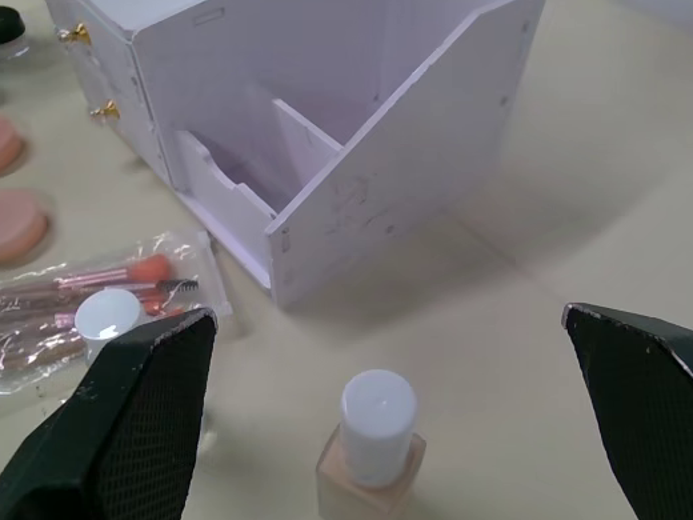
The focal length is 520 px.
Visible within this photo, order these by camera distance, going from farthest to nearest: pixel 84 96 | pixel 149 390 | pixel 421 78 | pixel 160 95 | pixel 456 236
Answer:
pixel 84 96 → pixel 456 236 → pixel 160 95 → pixel 421 78 → pixel 149 390

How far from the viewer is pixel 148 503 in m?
0.066

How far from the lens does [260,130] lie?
33.5cm

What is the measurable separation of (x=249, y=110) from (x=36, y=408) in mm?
208

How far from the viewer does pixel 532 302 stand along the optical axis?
312 millimetres

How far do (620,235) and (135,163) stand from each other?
34.1cm

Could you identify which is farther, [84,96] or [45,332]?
[84,96]

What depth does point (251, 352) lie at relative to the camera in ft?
0.943

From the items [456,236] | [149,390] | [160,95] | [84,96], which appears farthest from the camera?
[84,96]

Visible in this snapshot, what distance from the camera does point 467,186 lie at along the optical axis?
0.367 m

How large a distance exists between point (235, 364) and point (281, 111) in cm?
14.7

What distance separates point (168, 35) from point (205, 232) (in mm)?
118

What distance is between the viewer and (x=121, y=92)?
12.76 inches

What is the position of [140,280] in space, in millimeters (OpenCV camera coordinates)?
(-122, 12, 311)

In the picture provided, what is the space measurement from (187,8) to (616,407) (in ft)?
0.901

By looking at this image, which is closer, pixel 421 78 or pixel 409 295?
pixel 421 78

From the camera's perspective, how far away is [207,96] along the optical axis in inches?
12.25

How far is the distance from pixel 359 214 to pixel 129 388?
23.6 cm

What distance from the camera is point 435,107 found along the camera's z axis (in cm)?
27.8

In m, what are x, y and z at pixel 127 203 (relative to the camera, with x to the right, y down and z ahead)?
(-0.149, -0.039, 0.358)

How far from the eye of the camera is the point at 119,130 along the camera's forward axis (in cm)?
39.0

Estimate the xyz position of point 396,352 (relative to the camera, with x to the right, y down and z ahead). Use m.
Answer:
(0.028, 0.051, 0.289)

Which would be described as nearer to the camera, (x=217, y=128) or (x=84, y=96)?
(x=217, y=128)
